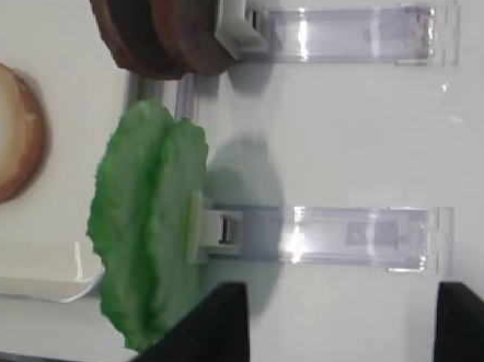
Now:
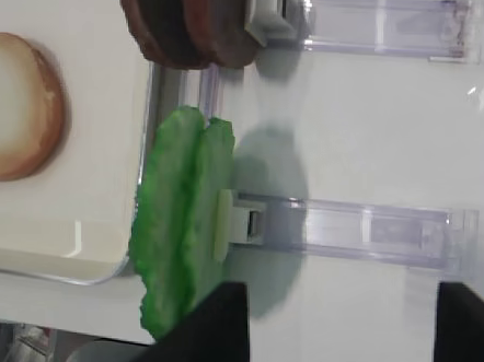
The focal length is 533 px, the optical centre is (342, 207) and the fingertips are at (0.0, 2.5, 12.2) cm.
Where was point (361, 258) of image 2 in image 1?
[338, 263]
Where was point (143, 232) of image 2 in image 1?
[103, 211]
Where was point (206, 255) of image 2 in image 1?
[175, 253]
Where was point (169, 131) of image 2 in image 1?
[132, 119]
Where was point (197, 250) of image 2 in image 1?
[163, 242]
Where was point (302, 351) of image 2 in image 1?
out of view
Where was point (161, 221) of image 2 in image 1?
[123, 204]
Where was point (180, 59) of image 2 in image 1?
[152, 66]
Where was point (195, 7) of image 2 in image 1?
[162, 8]
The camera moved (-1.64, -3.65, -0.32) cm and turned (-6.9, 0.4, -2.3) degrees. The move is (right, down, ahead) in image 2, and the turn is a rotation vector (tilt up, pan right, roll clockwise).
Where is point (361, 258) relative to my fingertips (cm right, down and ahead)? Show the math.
Same point in image 1: (338, 263)
Lens distortion: small
Corrected for the turn = (338, 263) rotated by (6.9, -0.4, 2.3) degrees = (333, 198)
Disparity in y = 198 − 258 = -60 px
Pixels from centre = 198 − 207 = -9 px
Depth = (focal length × move down − pixels from centre × move ahead) ÷ disparity = (533 × (-3.65) − (-9) × (-0.32)) ÷ (-60) = (-1945.45 − 2.88) ÷ (-60) = -1948.33 ÷ (-60) = 32.5 cm
Right of the camera = (x − centre x) × depth ÷ focal length = (361 − 342) × 32.5 ÷ 533 = 1.2 cm
Down from the camera = (y − centre y) × depth ÷ focal length = (258 − 207) × 32.5 ÷ 533 = 3.1 cm
Offset = (right, down, depth) − fingertips = (1.2, 3.1, 32.5) − (0.0, 2.5, 12.2) = (1.2, 0.6, 20.3) cm
Would the fingertips close on that exact spot? no
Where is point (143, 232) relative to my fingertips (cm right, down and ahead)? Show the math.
Same point in image 1: (103, 211)
Lens distortion: small
Corrected for the turn = (103, 211) rotated by (6.9, -0.4, 2.3) degrees = (98, 137)
Disparity in y = 137 − 232 = -95 px
Pixels from centre = 137 − 207 = -70 px
Depth = (focal length × move down − pixels from centre × move ahead) ÷ disparity = (533 × (-3.65) − (-70) × (-0.32)) ÷ (-95) = (-1945.45 − 22.4) ÷ (-95) = -1967.85 ÷ (-95) = 20.7 cm
Right of the camera = (x − centre x) × depth ÷ focal length = (143 − 342) × 20.7 ÷ 533 = -7.7 cm
Down from the camera = (y − centre y) × depth ÷ focal length = (232 − 207) × 20.7 ÷ 533 = 1.0 cm
Offset = (right, down, depth) − fingertips = (-7.7, 1.0, 20.7) − (0.0, 2.5, 12.2) = (-7.7, -1.5, 8.5) cm
Would the fingertips close on that exact spot? no
